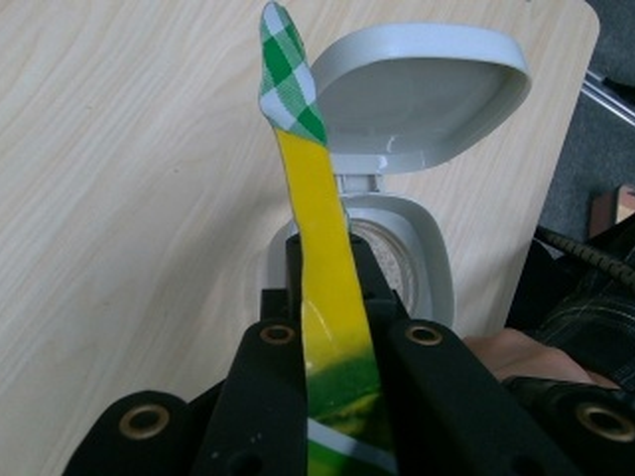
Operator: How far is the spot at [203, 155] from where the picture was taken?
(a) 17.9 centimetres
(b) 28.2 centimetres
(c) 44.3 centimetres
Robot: (b)
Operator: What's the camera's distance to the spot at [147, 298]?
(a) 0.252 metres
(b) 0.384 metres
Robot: (a)
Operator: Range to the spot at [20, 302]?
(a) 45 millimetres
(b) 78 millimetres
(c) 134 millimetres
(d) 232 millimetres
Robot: (d)
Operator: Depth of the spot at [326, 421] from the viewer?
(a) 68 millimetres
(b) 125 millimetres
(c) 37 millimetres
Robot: (a)
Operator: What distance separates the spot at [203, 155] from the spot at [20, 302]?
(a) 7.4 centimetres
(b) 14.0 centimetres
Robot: (b)
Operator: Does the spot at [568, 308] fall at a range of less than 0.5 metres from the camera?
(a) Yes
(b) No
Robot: (a)
